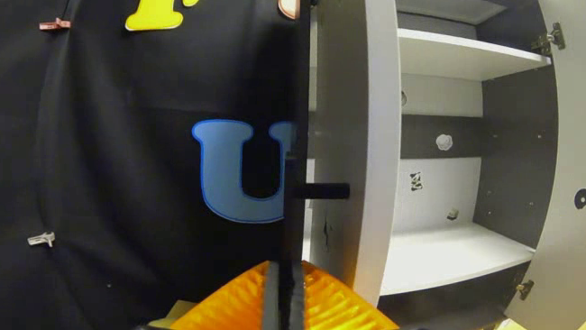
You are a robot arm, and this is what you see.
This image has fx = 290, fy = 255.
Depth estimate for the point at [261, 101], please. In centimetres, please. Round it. 35 cm
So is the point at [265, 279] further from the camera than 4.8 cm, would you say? yes
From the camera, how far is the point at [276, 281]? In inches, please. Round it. 5 in
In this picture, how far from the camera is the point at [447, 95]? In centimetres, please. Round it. 27 cm
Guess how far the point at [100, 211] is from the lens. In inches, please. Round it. 15 in
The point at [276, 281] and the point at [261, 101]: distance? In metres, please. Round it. 0.28 m
